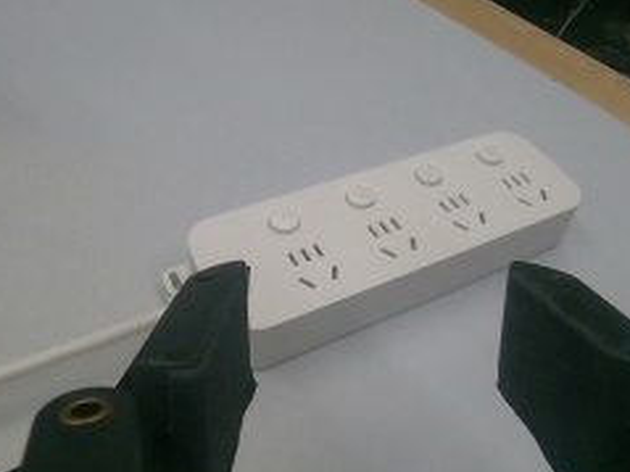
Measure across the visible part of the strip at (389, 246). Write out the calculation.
True span ≈ 7.2 cm
Edges: (359, 174), (413, 303)
Apparent span = sqrt((413 - 359)^2 + (303 - 174)^2) = 140 px
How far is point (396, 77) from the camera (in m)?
0.419
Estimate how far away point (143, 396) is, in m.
0.069
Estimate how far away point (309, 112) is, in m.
0.381
